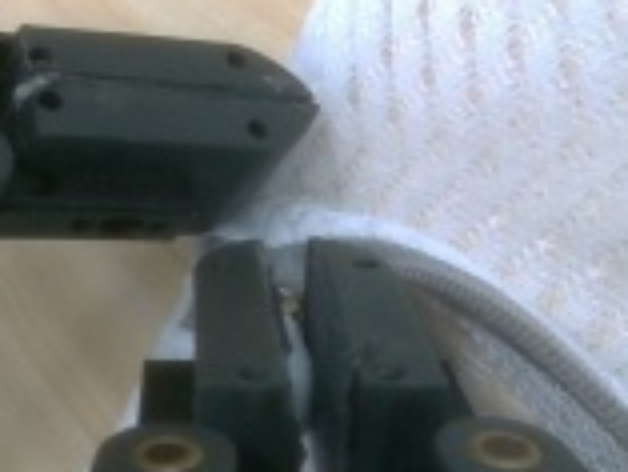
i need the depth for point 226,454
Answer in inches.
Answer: 2.6
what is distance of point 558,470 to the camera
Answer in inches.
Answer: 2.6
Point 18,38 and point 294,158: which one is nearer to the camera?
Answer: point 18,38
